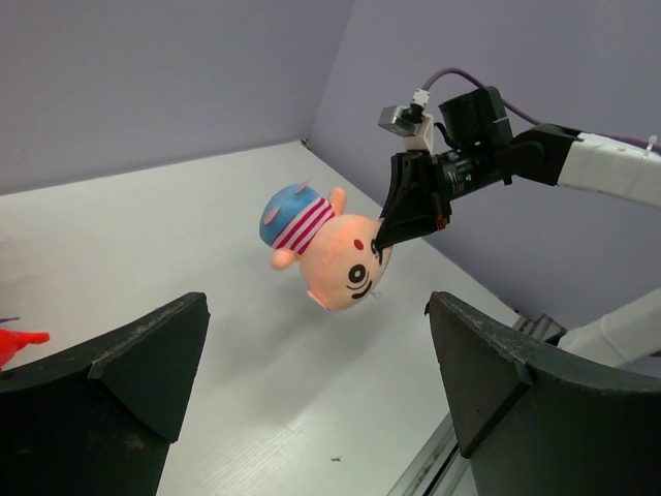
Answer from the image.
Q: Treated as a south-up map, would the red toy at pixel [12, 340] lie to the north of the plush toy at pixel [308, 229]?
A: Yes.
Q: Which edge should a side-to-side scan start from, left or right, if the plush toy at pixel [308, 229] is meant to come after the red toy at pixel [12, 340]?
A: Left.
Q: On the horizontal interval spanning the centers of the red toy at pixel [12, 340] and the plush toy at pixel [308, 229], which end, right or left, is the red toy at pixel [12, 340] at?
A: Left.
Q: When a scanner sweeps this picture from top to bottom, does it reach the plush toy at pixel [308, 229] later than the red toy at pixel [12, 340]?
A: No.
Q: Suppose a lens blur is added that grows stronger with distance from the camera. Which of the plush toy at pixel [308, 229] or the red toy at pixel [12, 340] would be less blurred?
A: The red toy.
Q: If the red toy at pixel [12, 340] were moved to exactly where the plush toy at pixel [308, 229] is, would it look smaller in the photo?
A: Yes.
